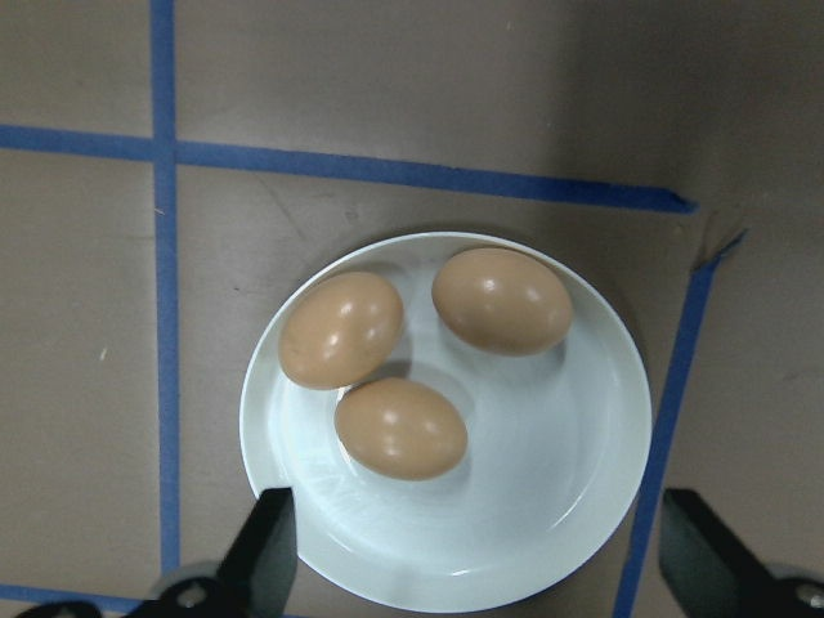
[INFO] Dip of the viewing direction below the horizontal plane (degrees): 74
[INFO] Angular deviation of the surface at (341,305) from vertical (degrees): 61
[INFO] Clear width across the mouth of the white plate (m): 0.178
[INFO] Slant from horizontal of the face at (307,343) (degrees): 18
